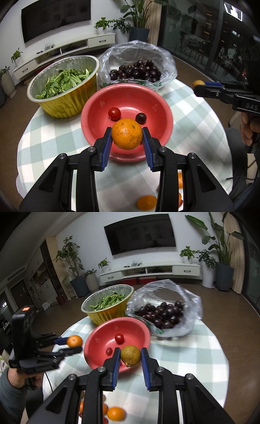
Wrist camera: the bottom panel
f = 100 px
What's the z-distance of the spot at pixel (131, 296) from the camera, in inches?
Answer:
14.1 in
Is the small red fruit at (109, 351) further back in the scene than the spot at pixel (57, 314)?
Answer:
Nope
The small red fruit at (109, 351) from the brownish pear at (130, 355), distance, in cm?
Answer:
20.7 cm
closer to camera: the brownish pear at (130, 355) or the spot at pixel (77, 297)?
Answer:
The brownish pear at (130, 355)
